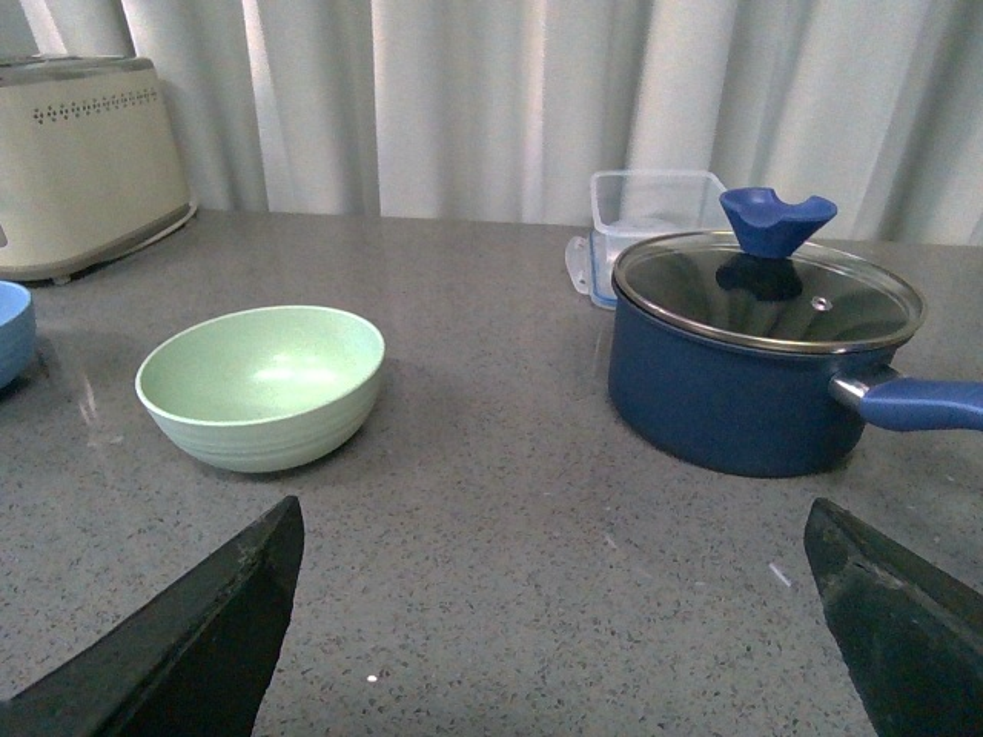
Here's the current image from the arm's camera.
Dragging the dark blue lidded saucepan to the left in the image: toward the centre or away from the centre?
(a) toward the centre
(b) away from the centre
-> a
For someone facing the lens head-on, which arm, left or right, could reach the green bowl located at (260,387) without crossing their body?
(a) left
(b) right
-> b
Would cropping away the right half of this picture keep the green bowl located at (260,387) in view?
(a) no
(b) yes
-> b
To tap the dark blue lidded saucepan on the edge farthest from the gripper, which edge should the gripper aim for, right or left as seen by the camera?
(a) left
(b) right
-> b
